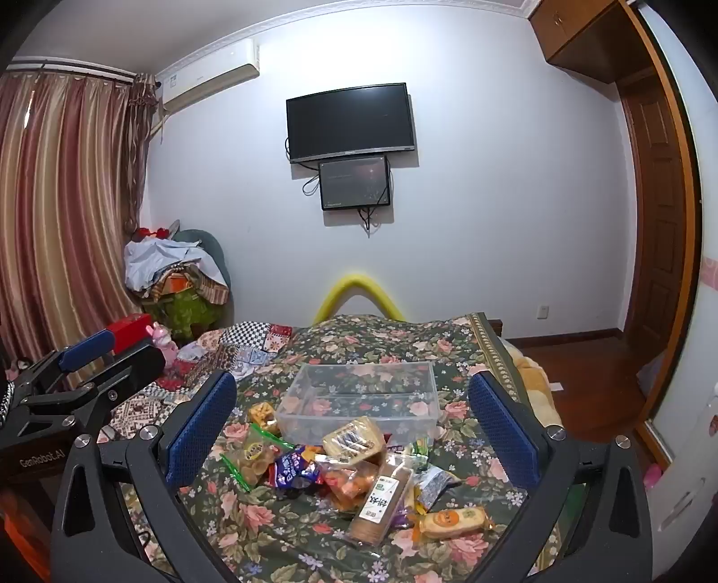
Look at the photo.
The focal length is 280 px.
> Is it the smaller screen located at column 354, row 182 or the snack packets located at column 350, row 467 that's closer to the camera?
snack packets
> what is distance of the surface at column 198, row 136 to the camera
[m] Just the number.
1.55
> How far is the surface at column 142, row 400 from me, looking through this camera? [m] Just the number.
0.71
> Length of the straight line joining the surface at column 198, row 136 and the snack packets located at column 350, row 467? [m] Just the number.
2.18
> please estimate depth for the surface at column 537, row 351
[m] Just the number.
1.56
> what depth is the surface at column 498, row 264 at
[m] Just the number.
1.52
